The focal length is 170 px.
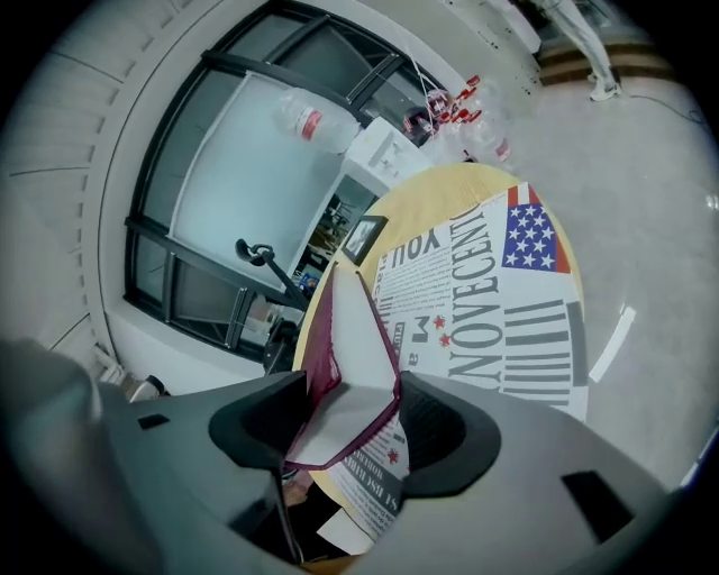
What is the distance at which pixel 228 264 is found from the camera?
1.33 meters

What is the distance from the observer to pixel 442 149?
1.01 m

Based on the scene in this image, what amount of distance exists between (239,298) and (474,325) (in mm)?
1790

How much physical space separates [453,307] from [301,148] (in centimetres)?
160.5

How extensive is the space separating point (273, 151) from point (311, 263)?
41.79 inches

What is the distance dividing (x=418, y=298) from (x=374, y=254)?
20.3 centimetres

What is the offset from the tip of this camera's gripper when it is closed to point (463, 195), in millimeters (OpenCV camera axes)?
(136, -168, 66)

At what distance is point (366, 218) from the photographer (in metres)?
0.42

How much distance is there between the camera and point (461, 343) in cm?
8.9

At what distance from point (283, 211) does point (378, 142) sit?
933 mm

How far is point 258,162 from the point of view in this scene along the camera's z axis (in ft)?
3.48

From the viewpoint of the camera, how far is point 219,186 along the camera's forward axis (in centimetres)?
104.3

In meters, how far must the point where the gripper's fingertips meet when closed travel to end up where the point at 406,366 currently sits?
0.04

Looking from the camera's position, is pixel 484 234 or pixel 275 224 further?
pixel 275 224

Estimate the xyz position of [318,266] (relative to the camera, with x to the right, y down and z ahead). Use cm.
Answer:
(-39.2, -24.0, 171.5)

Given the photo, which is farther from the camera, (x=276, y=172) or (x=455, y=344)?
(x=276, y=172)

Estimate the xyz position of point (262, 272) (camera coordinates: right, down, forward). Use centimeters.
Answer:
(-87.2, -16.5, 145.8)

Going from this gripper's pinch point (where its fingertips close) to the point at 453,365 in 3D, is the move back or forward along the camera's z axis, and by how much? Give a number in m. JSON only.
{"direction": "back", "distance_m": 0.019}

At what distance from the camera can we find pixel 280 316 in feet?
5.74

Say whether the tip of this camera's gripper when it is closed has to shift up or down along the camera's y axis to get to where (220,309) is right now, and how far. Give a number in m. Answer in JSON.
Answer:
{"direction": "down", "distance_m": 0.162}

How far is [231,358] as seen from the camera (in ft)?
5.17

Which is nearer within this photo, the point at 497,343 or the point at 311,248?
the point at 497,343

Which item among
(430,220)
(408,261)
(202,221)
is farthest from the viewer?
(202,221)

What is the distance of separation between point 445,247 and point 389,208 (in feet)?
0.86

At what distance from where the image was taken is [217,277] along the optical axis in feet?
4.65

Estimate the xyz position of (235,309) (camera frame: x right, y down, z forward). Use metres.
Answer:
(-1.193, 0.189, 1.470)

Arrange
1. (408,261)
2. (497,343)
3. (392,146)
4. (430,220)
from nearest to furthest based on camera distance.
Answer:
1. (497,343)
2. (408,261)
3. (430,220)
4. (392,146)
